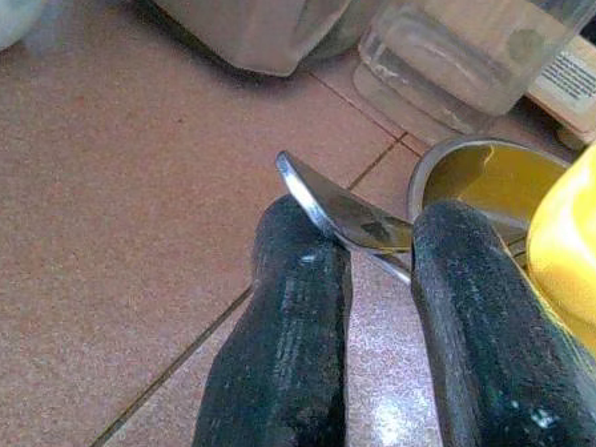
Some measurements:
Camera distance of the surface at (448, 277)? In centimeters, please. -> 7.2 centimetres
Could you estimate how far the surface at (550, 236) is from the camera? In centimeters, please. -> 15.3 centimetres
What's the camera's distance to the surface at (145, 13)? In centimeters, please. -> 23.5 centimetres
Are the camera and the surface at (200, 76) separated by more than 30 centimetres? (Y/N) -> N
Hey, which is nearer the camera, the surface at (491, 331) or the surface at (105, 311)? -> the surface at (491, 331)
